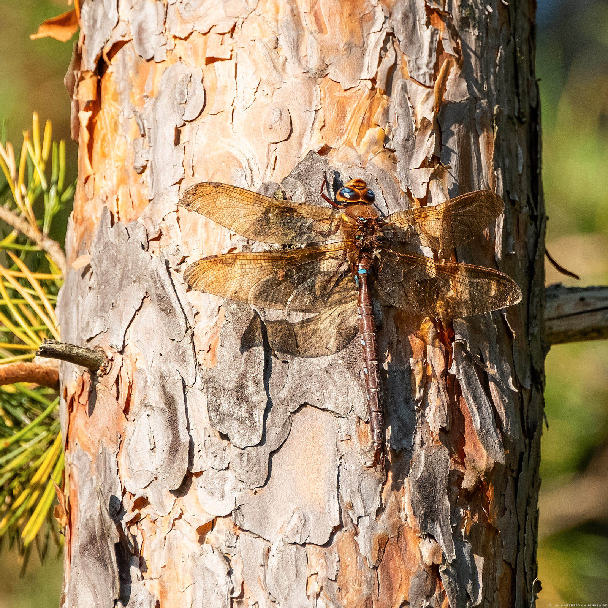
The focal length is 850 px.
### What's the distance from my viewpoint to the brown dragonfly at column 350, row 262? (Unit: cm) Return JSON.
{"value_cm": 23.3}

### How far does the point at column 112, row 148 lie from the point of view of this shot? (Unit: cm) Return JSON.
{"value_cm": 23.6}

### is the point at column 229, row 59 closer than 33 centimetres to the camera
Return JSON.
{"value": true}

### I'd like the distance from the camera to the point at column 526, row 131. (Unit: cm) Return JSON.
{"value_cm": 25.1}

### What's the range from the camera to the point at column 272, row 332? (Unit: cm) Return JSON.
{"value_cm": 21.0}

